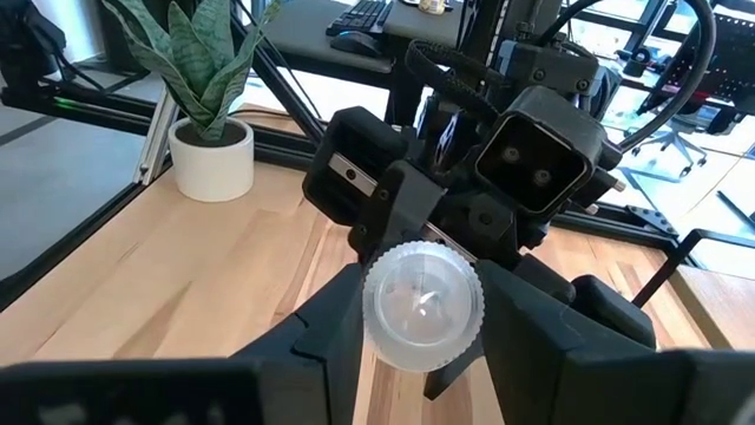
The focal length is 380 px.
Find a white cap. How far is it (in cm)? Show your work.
Position in the image: (422, 302)
Edges: (423, 242), (423, 371)
Apparent size = 371 - 242 = 129 px
Actual size ≈ 3.2 cm
Distance from the camera = focal length · actual size / apparent size = 380 · 3.2 / 129 = 9.4 cm
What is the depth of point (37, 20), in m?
0.507
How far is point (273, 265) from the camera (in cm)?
41.0
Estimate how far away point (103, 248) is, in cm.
38.3
